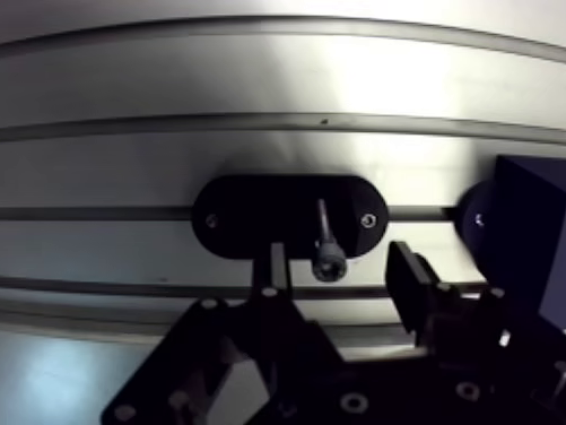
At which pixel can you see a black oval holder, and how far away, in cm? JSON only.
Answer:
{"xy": [237, 218], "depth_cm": 21.7}

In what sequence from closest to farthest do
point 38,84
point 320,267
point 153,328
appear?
point 320,267
point 38,84
point 153,328

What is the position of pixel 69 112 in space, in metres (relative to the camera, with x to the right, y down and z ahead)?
(-0.116, -0.055, 0.211)

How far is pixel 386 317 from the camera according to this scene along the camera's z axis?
0.260 meters

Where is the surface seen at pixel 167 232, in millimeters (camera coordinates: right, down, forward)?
(-64, 11, 236)

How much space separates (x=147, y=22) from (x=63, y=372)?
9.14 inches

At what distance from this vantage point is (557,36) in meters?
0.201

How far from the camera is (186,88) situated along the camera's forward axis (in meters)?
0.210

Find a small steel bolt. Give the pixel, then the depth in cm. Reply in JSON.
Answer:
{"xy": [325, 242], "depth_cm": 19.1}

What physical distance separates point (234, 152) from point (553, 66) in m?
0.192

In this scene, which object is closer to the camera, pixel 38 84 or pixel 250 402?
pixel 38 84

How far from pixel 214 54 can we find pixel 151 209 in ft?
0.304

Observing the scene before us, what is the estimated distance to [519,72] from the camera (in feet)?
0.685

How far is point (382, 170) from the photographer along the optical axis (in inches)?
8.95

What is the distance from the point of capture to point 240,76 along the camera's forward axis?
0.209 metres

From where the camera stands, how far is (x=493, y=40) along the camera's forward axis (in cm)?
21.0

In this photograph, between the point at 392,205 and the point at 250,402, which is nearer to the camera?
the point at 392,205

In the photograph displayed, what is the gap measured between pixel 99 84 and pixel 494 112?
0.703ft

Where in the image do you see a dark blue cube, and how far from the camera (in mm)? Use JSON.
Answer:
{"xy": [560, 243], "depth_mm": 168}

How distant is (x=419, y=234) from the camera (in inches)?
9.49
